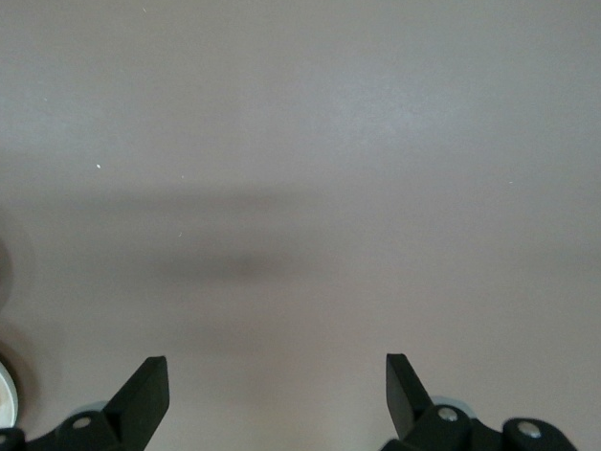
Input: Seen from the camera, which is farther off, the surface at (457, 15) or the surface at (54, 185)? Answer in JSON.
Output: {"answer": "surface at (54, 185)"}
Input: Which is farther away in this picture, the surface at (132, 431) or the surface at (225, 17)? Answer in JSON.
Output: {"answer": "surface at (225, 17)"}
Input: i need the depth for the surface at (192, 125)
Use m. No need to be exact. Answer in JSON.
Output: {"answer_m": 0.50}
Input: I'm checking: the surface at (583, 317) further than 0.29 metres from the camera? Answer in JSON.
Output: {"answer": true}
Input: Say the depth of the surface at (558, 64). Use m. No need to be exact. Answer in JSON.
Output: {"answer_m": 0.46}
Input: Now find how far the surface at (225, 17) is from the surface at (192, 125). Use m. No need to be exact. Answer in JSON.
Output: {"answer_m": 0.14}
